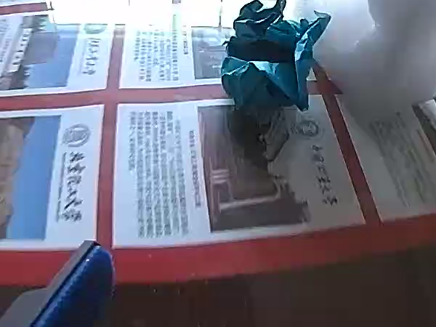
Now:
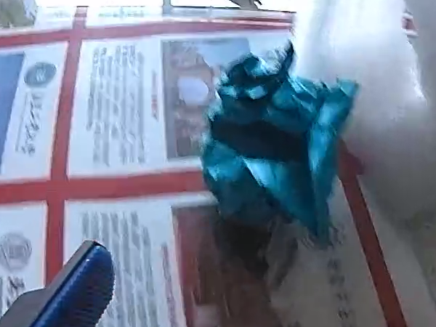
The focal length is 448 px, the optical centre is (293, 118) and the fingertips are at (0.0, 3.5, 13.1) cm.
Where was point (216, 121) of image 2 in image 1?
[231, 42]
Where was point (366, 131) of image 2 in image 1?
[339, 60]
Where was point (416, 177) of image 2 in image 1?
[375, 90]
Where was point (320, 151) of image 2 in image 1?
[302, 53]
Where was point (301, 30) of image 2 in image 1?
out of view
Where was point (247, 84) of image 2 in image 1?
[253, 16]
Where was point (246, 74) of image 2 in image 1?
[252, 10]
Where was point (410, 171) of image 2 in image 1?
[371, 86]
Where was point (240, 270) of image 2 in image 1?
[246, 149]
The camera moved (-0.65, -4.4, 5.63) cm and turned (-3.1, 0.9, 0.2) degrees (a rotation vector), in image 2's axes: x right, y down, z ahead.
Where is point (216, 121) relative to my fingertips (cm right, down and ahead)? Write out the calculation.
Match in image 1: (231, 42)
Lens distortion: small
With the camera's turn undone = (231, 42) rotated by (3.1, -0.9, -0.2) degrees = (223, 17)
Shift in y = 17 - 121 = -104 px
Pixels from centre = 17 - 118 = -101 px
Depth = (focal length * move down - pixels from centre * move ahead) / shift = (448 * (-4.4) - (-101) * 5.63) / (-104) = (-1971.2 - (-568.63)) / (-104) = -1402.57 / (-104) = 13.5 cm
Right of the camera = (x - centre x) * depth / focal length = (216 - 293) * 13.5 / 448 = -2.3 cm
Down from the camera = (y - centre y) * depth / focal length = (121 - 118) * 13.5 / 448 = 0.1 cm
From the fingertips = (right, down, depth) - fingertips = (-2.3, 0.1, 13.5) - (0.0, 3.5, 13.1) = (-2.3, -3.4, 0.4) cm
Between the fingers? no
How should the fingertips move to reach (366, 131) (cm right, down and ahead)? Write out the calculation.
Match in image 1: (339, 60)
Lens distortion: small
With the camera's turn undone = (339, 60) rotated by (3.1, -0.9, -0.2) degrees = (332, 35)
Shift in y = 35 - 131 = -96 px
Pixels from centre = 35 - 118 = -83 px
Depth = (focal length * move down - pixels from centre * move ahead) / shift = (448 * (-4.4) - (-83) * 5.63) / (-96) = (-1971.2 - (-467.29)) / (-96) = -1503.91 / (-96) = 15.7 cm
Right of the camera = (x - centre x) * depth / focal length = (366 - 293) * 15.7 / 448 = 2.6 cm
Down from the camera = (y - centre y) * depth / focal length = (131 - 118) * 15.7 / 448 = 0.5 cm
From the fingertips = (right, down, depth) - fingertips = (2.6, 0.5, 15.7) - (0.0, 3.5, 13.1) = (2.6, -3.0, 2.6) cm
Between the fingers? no
